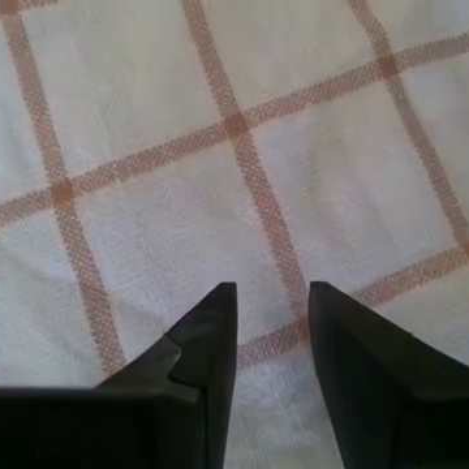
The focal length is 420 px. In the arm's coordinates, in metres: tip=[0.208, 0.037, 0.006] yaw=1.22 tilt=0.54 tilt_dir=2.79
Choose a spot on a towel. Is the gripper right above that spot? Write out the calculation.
Towel: at (210, 143)
Spot straight below the gripper: (270, 308)
Offset right in the image ≈ -0.020 m
Offset up in the image ≈ 0.054 m
Image right, in the arm's axes = (cos(yaw), sin(yaw)) = (cos(1.22), sin(1.22)) = (0.344, 0.939)
Image up, in the arm's axes = (-sin(yaw), cos(yaw)) = (-0.939, 0.344)
Move = offset right * image right + offset up * image up = -0.020 * (0.344, 0.939) + 0.054 * (-0.939, 0.344) = (-0.058, 0.000) m
Goal = tip + move = (0.208, 0.037) + (-0.058, 0.000) = (0.150, 0.037) m
Length of the move = sqrt((-0.058)^2 + 0.000^2) = 0.058 m
Lined up (within 0.02 m)? 0.058 >= 0.02, so no
